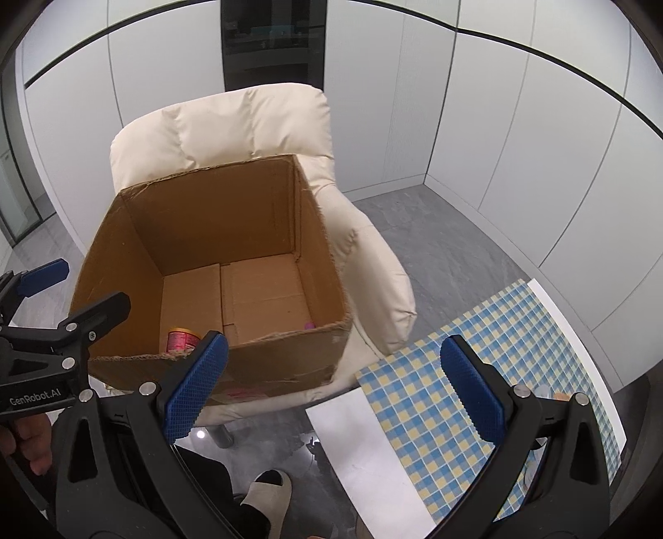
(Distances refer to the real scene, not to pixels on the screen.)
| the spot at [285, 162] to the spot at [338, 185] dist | 91.2 cm |
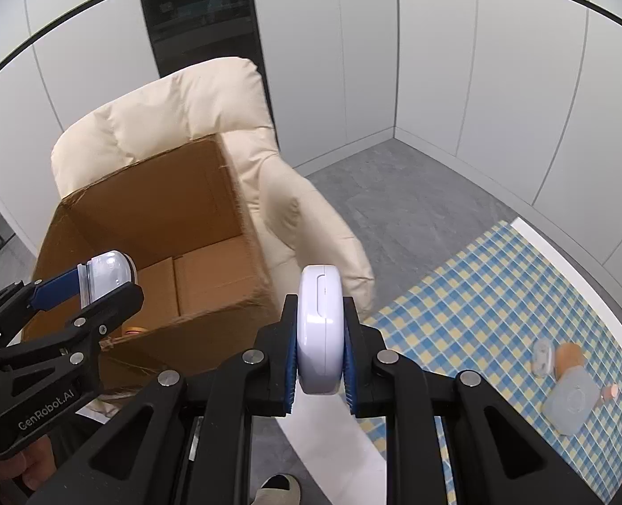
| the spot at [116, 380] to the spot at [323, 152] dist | 127.3 cm |
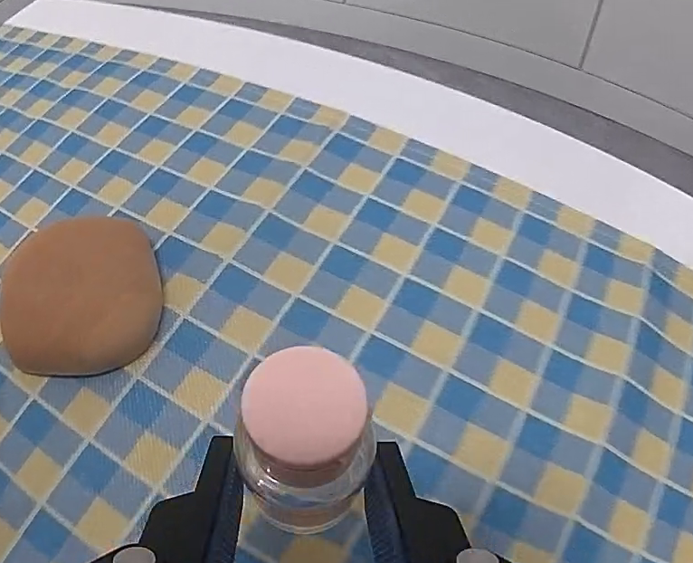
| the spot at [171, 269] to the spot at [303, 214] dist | 5.5 cm |
